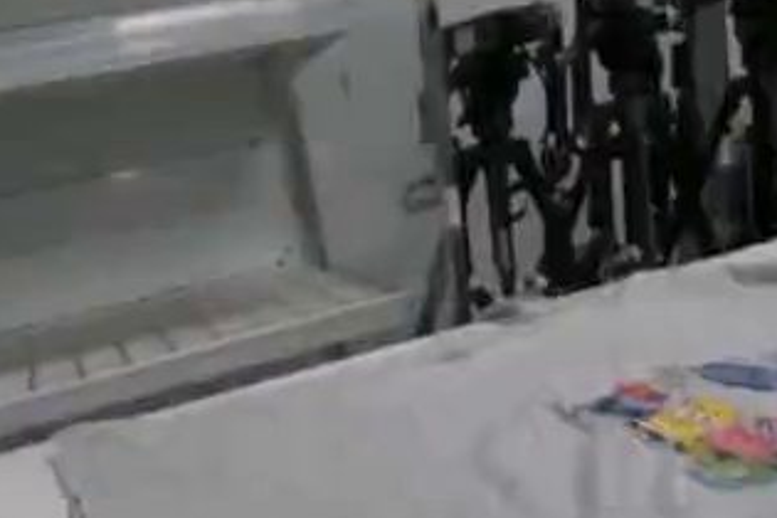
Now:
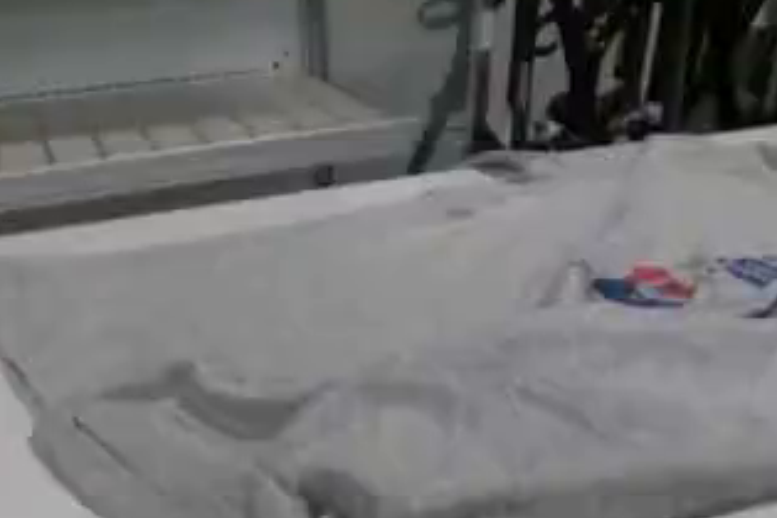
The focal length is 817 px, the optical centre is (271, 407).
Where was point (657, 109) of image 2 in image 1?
[636, 250]
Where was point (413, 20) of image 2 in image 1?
[398, 207]
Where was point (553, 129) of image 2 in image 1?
[542, 282]
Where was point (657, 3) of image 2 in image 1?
[616, 161]
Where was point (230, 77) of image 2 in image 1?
[240, 279]
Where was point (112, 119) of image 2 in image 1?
[134, 330]
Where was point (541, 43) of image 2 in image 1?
[513, 210]
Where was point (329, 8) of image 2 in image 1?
[320, 208]
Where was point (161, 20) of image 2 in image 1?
[173, 240]
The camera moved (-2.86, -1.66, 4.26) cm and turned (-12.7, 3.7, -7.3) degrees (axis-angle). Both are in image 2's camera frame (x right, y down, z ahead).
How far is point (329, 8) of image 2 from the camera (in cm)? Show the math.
Same point in image 1: (320, 208)
Lens distortion: small
Without the rotation = (320, 208) rotated by (12.7, -3.7, 7.3) degrees = (308, 8)
Shift in x = 308 − 329 = -21 px
Pixels from centre = 308 − 271 = 37 px
Depth = (focal length × move right − pixels from centre × move ahead) ÷ shift = (817 × (-2.86) − 37 × 4.26) ÷ (-21) = (-2336.62 − 157.62) ÷ (-21) = -2494.24 ÷ (-21) = 118.8 cm
